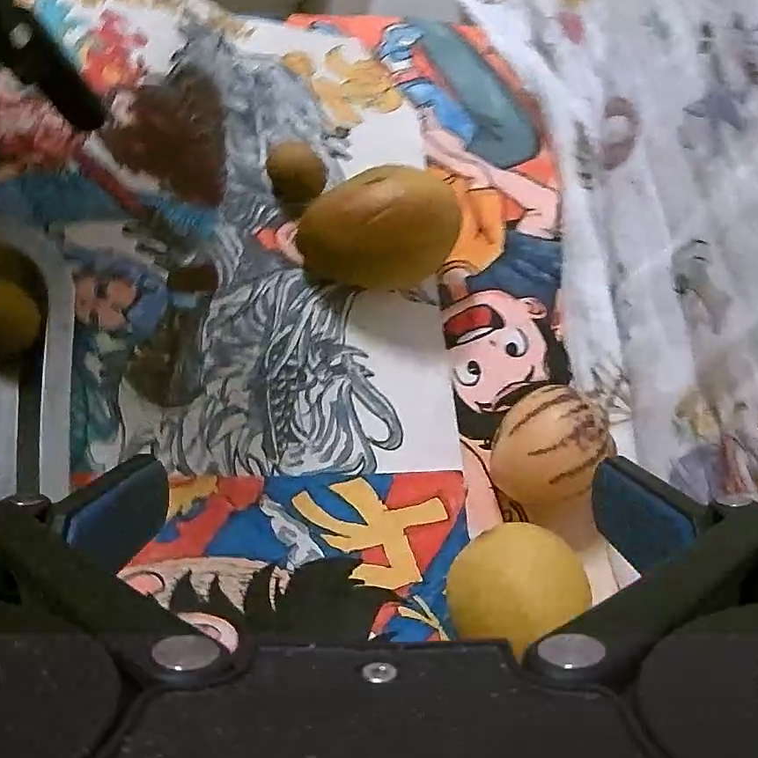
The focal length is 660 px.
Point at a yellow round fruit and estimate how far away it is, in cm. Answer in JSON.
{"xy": [518, 583], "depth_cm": 22.4}
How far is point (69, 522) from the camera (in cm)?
9.2
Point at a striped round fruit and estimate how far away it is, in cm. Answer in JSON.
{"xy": [551, 455], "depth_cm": 25.8}
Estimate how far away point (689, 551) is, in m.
0.07
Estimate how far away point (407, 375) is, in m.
0.30
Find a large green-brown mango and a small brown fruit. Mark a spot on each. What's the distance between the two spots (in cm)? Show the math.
Large green-brown mango: at (378, 237), depth ≈ 27.3 cm
Small brown fruit: at (296, 171), depth ≈ 29.7 cm
Offset across the image ≈ 5.0 cm
Depth offset = 29.7 - 27.3 = 2.4 cm
Total distance = sqrt(offset across the image^2 + depth offset^2) = sqrt(5.0^2 + 2.4^2) = 5.5 cm
